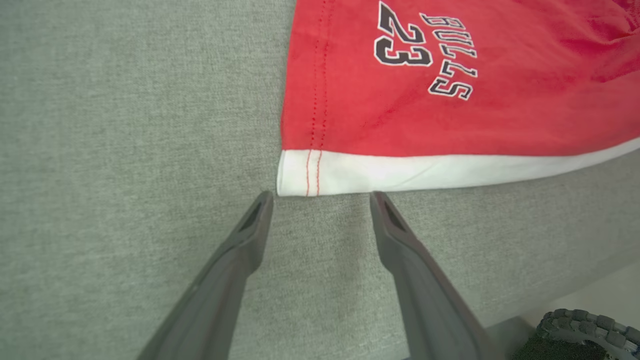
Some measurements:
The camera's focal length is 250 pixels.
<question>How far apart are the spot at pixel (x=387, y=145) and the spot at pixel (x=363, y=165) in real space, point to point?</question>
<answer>1.5 centimetres</answer>
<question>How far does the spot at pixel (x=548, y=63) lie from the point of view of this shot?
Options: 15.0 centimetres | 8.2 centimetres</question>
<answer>15.0 centimetres</answer>
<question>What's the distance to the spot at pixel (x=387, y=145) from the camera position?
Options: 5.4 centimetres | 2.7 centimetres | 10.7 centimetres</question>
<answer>10.7 centimetres</answer>
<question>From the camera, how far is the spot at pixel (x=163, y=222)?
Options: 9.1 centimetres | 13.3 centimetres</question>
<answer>9.1 centimetres</answer>
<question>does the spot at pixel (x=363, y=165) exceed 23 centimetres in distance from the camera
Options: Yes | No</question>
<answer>No</answer>
